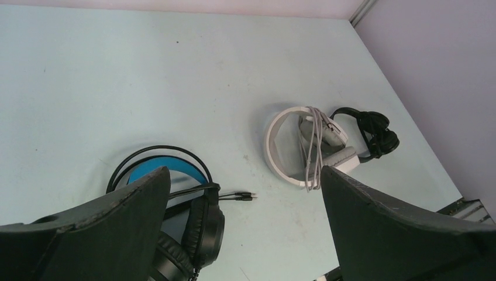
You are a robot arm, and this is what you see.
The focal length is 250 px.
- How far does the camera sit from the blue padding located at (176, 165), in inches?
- About 17.3 inches.
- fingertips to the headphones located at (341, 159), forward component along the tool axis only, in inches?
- About 8.1 inches.
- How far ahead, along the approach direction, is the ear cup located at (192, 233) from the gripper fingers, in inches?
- About 1.6 inches.
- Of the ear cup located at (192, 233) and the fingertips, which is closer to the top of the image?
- The fingertips.
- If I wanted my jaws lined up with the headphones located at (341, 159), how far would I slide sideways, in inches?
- 7.3 inches to the right.
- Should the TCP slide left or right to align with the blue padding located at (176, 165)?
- Left.
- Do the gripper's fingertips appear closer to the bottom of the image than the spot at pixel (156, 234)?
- No.
